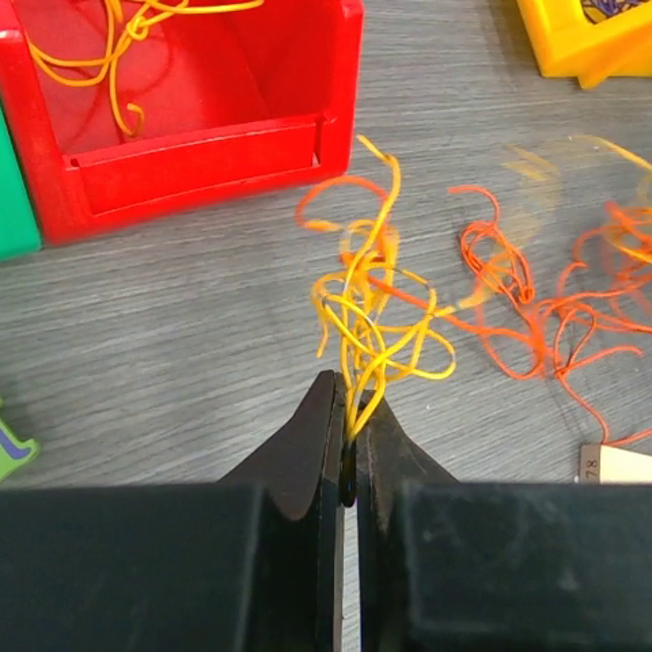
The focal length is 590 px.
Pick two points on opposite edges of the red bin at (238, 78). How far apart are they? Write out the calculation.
True size ≈ 12.0 cm
Opposite edges: (7, 121), (352, 121)
Apparent size = 352 - 7 = 345 px
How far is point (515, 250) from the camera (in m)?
0.320
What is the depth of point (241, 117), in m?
0.262
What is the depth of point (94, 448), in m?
0.212
